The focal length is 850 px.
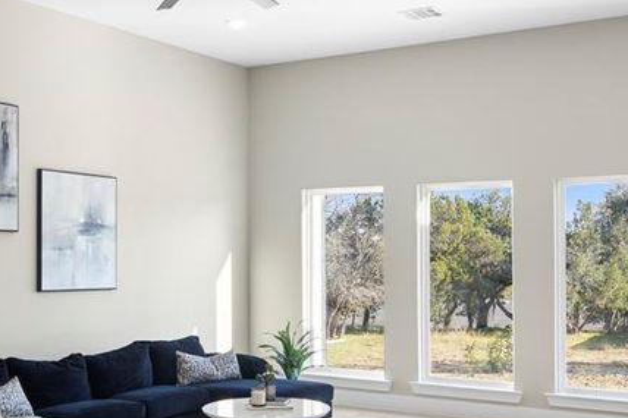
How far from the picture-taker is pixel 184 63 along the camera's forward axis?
7880 mm

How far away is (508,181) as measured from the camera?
24.6 feet

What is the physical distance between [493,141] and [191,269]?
2930 mm

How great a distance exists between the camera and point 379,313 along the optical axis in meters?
8.07

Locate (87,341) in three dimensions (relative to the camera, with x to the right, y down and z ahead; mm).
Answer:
(-1808, 1052, 6656)

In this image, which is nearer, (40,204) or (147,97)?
(40,204)

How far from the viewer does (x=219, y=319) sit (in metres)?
8.21

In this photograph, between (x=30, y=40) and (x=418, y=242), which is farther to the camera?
(x=418, y=242)

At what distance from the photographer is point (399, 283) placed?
25.9ft

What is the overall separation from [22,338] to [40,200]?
40.7 inches

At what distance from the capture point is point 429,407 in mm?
7611

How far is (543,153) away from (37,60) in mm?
4142

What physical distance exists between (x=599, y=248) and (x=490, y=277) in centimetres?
93

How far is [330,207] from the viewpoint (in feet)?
27.9

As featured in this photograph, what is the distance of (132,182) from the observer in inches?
284

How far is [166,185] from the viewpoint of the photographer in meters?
7.61

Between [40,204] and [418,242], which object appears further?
[418,242]

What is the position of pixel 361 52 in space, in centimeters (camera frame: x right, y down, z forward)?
(43, -145, 814)

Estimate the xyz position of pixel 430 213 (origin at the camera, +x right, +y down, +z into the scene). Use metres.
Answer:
(1.06, 0.05, 7.93)

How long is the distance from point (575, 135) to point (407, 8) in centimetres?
179

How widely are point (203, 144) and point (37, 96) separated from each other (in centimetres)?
206
